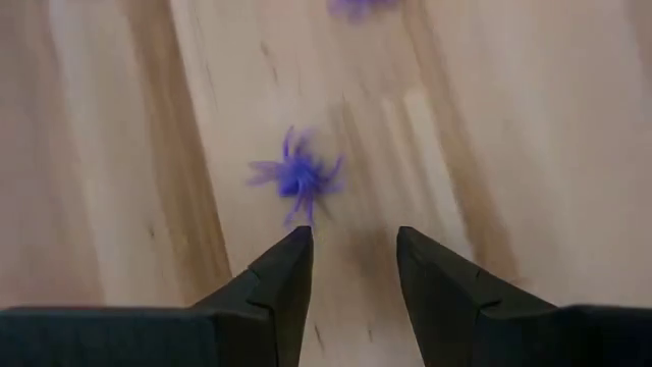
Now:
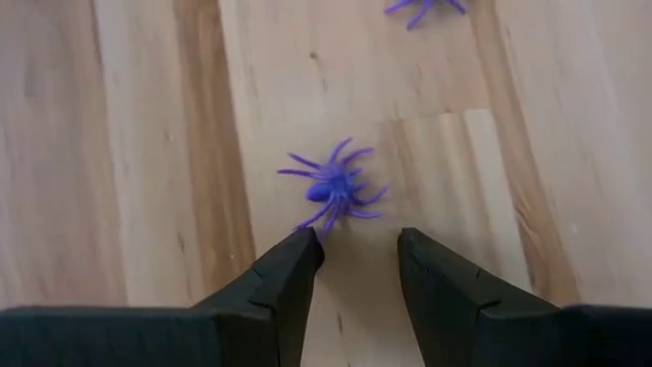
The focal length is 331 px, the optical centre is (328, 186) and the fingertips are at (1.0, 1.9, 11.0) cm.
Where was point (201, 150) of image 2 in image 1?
[164, 143]
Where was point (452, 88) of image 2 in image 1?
[390, 74]
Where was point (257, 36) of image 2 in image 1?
[210, 35]
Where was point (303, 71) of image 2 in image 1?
[255, 66]
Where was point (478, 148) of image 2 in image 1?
[416, 126]
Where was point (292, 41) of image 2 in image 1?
[244, 37]
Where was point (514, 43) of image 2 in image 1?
[438, 33]
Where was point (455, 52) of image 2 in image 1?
[391, 42]
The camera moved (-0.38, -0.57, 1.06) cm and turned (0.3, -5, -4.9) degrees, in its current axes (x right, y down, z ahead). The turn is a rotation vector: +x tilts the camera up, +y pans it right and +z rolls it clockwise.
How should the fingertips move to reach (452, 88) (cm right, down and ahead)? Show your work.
Same point in image 1: (390, 74)
Lens distortion: small
Corrected for the turn = (390, 74) rotated by (-0.3, 5, 4.9) degrees = (430, 81)
Disparity in x = 430 − 452 = -22 px
Pixels from centre = 430 − 328 = 102 px
Depth = (focal length × move right − pixels from centre × move ahead) / disparity = (331 × (-0.38) − 102 × 1.06) / (-22) = (-125.78 − 108.12) / (-22) = -233.9 / (-22) = 10.6 cm
Right of the camera = (x − centre x) × depth / focal length = (452 − 328) × 10.6 / 331 = 4.0 cm
Down from the camera = (y − centre y) × depth / focal length = (88 − 186) × 10.6 / 331 = -3.1 cm
From the fingertips = (right, down, depth) − fingertips = (4.0, -3.1, 10.6) − (1.0, 1.9, 11.0) = (3.0, -5.0, -0.4) cm
Is that point where the fingertips would close? no
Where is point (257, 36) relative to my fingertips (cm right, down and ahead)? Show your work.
Same point in image 1: (210, 35)
Lens distortion: small
Corrected for the turn = (210, 35) rotated by (-0.3, 5, 4.9) degrees = (255, 33)
Disparity in y = 33 − 36 = -3 px, too small to triangulate
Estimated depth ≈ 11.0 cm
Right of the camera = (x − centre x) × depth / focal length = (257 − 328) × 11.0 / 331 = -2.4 cm
Down from the camera = (y − centre y) × depth / focal length = (36 − 186) × 11.0 / 331 = -5.0 cm
From the fingertips = (right, down, depth) − fingertips = (-2.4, -5.0, 11.0) − (1.0, 1.9, 11.0) = (-3.4, -6.9, 0.0) cm
Is that point where the fingertips would close? no
